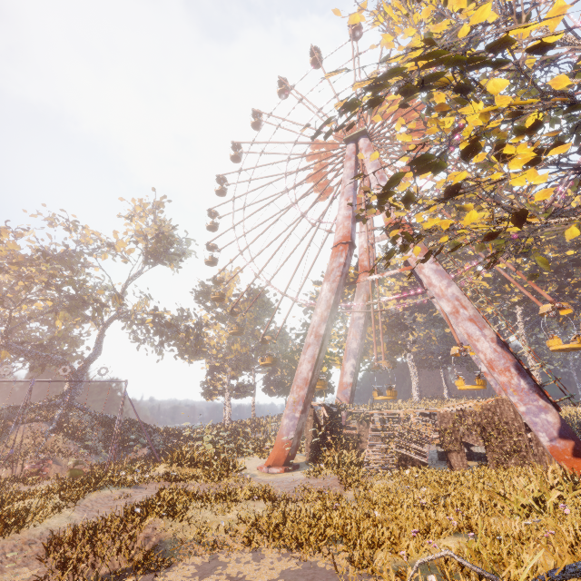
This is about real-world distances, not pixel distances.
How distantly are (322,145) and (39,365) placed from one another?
144 feet

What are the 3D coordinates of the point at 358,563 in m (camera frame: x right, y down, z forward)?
(1.71, 6.90, 7.35)

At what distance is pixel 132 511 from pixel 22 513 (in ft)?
10.3

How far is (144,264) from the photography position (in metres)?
43.2

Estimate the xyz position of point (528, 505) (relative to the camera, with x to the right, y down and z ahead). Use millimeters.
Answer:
(7267, 6548, 8859)

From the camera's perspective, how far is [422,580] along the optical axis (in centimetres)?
636

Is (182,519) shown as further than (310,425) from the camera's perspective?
No

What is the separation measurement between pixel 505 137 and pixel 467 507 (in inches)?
450

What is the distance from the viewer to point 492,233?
26.2 feet

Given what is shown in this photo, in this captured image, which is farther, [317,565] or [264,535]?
[264,535]

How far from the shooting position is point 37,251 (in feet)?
86.5

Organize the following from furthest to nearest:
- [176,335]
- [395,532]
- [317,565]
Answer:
[176,335] → [395,532] → [317,565]

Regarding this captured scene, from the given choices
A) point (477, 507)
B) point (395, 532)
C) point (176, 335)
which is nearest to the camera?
point (395, 532)

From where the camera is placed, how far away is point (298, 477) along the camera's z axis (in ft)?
51.3

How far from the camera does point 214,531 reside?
9.17 metres

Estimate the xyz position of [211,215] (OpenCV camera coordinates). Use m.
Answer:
(-11.05, -10.42, 40.41)

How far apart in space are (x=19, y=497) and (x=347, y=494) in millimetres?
13426

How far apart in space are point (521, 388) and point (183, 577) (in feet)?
48.8

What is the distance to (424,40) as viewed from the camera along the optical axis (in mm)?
4969

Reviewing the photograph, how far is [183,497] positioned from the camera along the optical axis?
11.7m

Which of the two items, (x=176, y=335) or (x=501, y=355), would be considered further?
(x=176, y=335)

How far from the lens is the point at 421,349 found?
67625mm

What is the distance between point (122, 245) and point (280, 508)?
39.3 metres
